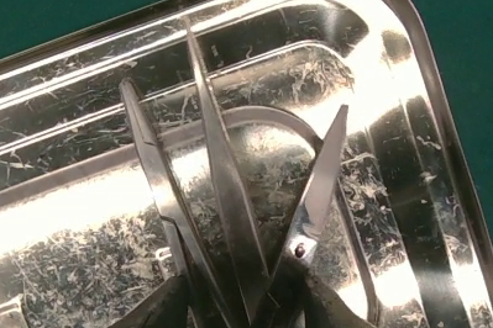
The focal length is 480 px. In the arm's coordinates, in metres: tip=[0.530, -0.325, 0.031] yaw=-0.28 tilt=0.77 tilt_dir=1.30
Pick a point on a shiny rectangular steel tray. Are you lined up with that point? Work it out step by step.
Shiny rectangular steel tray: at (461, 271)
Spot straight below the gripper: (247, 276)
Gap right in the picture ~ 0.069 m
Gap up in the picture ~ 0.001 m
Picture right, in the arm's axes = (cos(yaw), sin(yaw)) = (cos(-0.28), sin(-0.28)) = (0.961, -0.276)
Picture up, in the arm's axes = (-sin(yaw), cos(yaw)) = (0.276, 0.961)
Move = gap right * picture right + gap up * picture up = 0.069 * (0.961, -0.276) + 0.001 * (0.276, 0.961) = (0.067, -0.018) m
Target = tip + move = (0.530, -0.325) + (0.067, -0.018) = (0.597, -0.343) m
Length of the move = sqrt(0.067**2 + (-0.018)**2) = 0.069 m
Lined up (within 0.02 m)? 0.069 >= 0.02, so no
